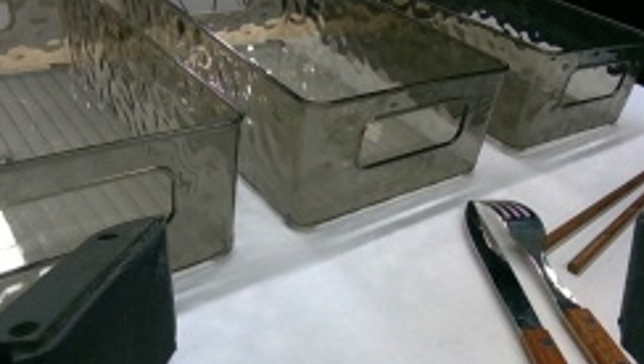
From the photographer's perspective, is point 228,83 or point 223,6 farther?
point 223,6

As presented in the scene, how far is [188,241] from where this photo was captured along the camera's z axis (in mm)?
266

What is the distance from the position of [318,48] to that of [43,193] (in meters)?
0.33

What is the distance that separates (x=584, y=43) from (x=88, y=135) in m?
0.41

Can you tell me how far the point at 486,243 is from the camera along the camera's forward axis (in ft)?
1.02

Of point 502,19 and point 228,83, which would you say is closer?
point 228,83

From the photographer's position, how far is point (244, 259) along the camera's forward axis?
288 millimetres

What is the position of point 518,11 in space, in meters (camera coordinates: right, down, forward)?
(0.190, -0.164, 0.549)

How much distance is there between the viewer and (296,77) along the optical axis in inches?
18.99

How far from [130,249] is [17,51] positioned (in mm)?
416

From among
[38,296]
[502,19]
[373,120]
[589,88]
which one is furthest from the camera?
[502,19]

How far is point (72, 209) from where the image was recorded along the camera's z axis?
0.23 meters

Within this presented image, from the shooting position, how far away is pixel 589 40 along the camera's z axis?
494 mm

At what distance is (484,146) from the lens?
42.3 centimetres

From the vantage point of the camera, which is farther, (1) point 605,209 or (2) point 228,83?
(1) point 605,209

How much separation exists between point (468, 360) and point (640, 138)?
322 mm

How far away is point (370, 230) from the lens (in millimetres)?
320

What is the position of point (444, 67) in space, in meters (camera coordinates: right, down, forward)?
(0.084, -0.078, 0.390)

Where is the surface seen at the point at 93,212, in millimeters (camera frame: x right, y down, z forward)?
(-93, 13, 239)

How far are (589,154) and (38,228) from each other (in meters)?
0.38

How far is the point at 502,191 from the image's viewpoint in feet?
1.23

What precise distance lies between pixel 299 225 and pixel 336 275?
0.04 meters

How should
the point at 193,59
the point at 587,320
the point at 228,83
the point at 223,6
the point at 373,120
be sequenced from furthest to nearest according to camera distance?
the point at 223,6 > the point at 193,59 > the point at 228,83 > the point at 373,120 > the point at 587,320
